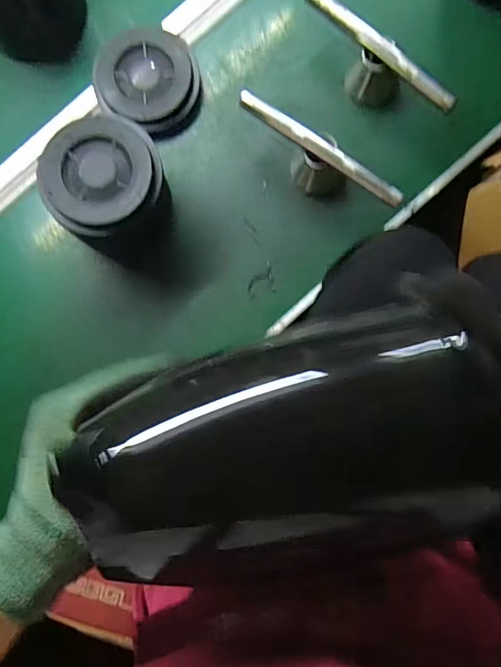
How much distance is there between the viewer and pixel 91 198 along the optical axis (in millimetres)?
482

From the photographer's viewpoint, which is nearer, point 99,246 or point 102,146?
point 102,146

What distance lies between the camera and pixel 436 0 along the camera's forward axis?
1.929 ft

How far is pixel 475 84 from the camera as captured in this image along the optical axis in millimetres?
563

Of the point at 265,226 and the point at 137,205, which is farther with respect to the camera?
the point at 265,226

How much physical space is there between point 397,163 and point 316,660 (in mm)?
507

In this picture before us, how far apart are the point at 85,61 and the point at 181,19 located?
134 millimetres

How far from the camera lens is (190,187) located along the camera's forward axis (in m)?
0.57

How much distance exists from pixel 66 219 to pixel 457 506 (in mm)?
427

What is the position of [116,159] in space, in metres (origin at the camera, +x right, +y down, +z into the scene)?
(-0.134, -0.174, 0.483)

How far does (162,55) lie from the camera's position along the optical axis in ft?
1.86

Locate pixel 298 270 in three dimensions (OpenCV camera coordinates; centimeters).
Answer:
(5.7, -7.5, 57.1)

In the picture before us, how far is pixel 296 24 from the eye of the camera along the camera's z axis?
584 millimetres

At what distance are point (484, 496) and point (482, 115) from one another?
48.3 cm

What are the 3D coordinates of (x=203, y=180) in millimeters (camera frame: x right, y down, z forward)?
(-56, -183, 577)

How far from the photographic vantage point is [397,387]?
273mm

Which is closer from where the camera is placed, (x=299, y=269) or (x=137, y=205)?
(x=137, y=205)

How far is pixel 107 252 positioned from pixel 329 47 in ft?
1.18

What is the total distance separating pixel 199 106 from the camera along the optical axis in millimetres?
589

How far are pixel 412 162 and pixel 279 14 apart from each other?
243 mm

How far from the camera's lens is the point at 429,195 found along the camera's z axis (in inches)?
21.97
